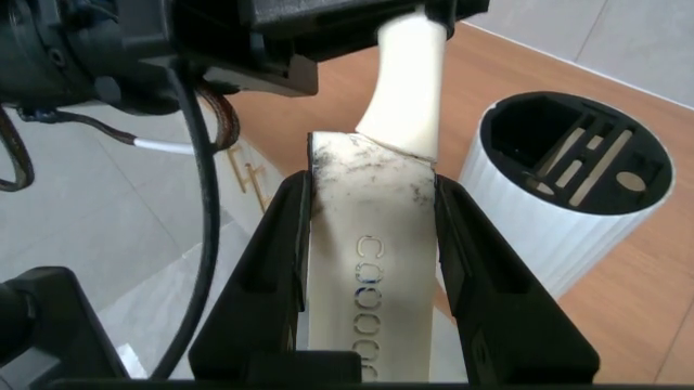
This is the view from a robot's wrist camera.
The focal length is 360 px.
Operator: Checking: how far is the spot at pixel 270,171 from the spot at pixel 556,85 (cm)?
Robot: 58.4cm
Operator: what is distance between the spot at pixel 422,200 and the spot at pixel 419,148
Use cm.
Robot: 2.2cm
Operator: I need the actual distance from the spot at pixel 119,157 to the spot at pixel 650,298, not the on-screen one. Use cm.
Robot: 117.8cm
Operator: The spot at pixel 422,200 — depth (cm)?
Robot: 14.0cm
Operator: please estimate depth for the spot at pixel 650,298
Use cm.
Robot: 42.0cm
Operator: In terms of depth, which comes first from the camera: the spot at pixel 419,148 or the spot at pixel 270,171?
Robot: The spot at pixel 419,148
